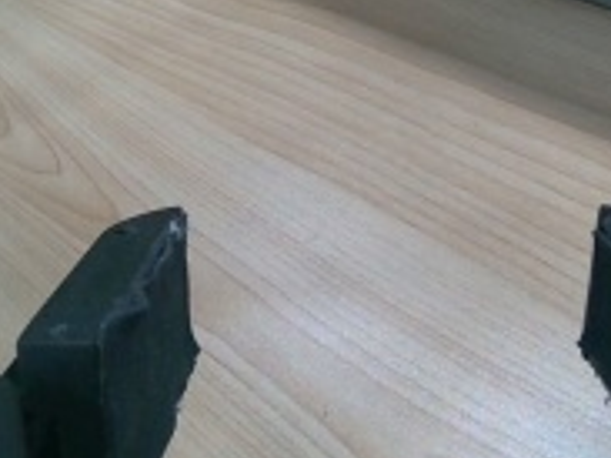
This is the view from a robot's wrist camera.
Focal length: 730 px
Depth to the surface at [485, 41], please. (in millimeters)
I'd estimate 279mm.
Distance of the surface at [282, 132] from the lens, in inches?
Roughly 10.7in from the viewpoint.
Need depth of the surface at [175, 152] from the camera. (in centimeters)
Estimated at 27.6cm.
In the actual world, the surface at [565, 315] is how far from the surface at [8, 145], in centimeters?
I get 22.4cm.
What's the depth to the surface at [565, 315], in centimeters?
I'd say 20.2cm.
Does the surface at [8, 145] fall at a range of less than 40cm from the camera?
Yes.
